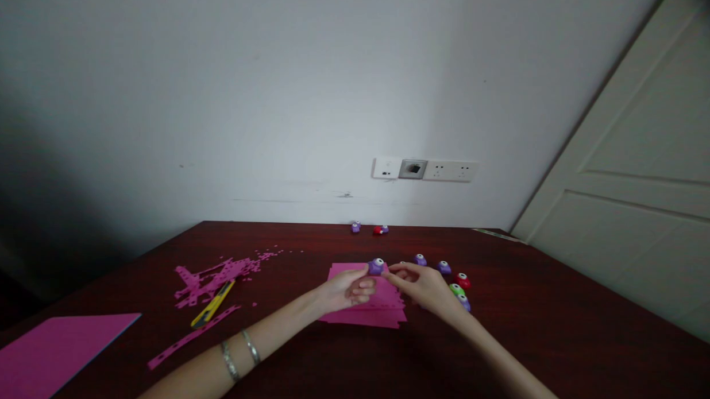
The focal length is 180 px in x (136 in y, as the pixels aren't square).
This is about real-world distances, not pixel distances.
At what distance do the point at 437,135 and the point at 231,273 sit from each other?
2.564 ft

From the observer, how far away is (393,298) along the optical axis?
0.384 meters

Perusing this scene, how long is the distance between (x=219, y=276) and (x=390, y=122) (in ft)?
2.412

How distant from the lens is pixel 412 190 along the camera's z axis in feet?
2.110

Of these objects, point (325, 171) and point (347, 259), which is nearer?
point (347, 259)

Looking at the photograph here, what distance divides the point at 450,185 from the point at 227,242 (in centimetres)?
79.9

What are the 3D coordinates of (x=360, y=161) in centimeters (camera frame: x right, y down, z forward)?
(1.5, -16.8, 59.5)

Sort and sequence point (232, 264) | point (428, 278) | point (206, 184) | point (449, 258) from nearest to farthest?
point (428, 278), point (232, 264), point (449, 258), point (206, 184)

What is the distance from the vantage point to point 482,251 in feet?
1.911

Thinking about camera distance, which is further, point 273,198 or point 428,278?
point 273,198

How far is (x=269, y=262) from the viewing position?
1.573ft

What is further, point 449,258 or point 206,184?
point 206,184

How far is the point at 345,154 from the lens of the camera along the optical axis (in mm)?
592

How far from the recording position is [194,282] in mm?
389

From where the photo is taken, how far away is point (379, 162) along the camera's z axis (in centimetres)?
59.2

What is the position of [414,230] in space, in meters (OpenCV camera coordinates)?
(0.227, 0.155, 0.702)

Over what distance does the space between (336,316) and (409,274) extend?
17.8 centimetres

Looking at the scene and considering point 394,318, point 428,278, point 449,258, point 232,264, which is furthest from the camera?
point 449,258

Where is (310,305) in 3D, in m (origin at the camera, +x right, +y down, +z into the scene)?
(-0.073, 0.226, 0.285)

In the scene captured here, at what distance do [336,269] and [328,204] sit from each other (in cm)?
30.4

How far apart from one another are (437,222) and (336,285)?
0.553m

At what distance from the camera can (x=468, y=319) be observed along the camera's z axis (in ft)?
0.842

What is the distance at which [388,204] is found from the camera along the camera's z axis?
2.190ft
